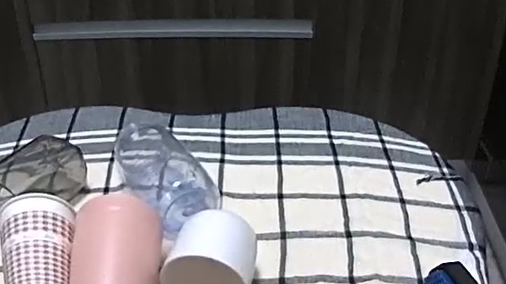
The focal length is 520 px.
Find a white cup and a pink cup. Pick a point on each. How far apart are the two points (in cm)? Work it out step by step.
White cup: at (208, 268), depth ≈ 36.4 cm
Pink cup: at (115, 253), depth ≈ 37.3 cm
Difference across the image ≈ 6.9 cm
Depth difference = 37.3 − 36.4 = 0.9 cm
Total distance = √(difference across the image² + depth difference²) = √(6.9² + 0.9²) = 7.0 cm
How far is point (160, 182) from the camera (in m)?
0.531
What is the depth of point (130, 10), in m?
1.033
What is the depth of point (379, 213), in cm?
47.8
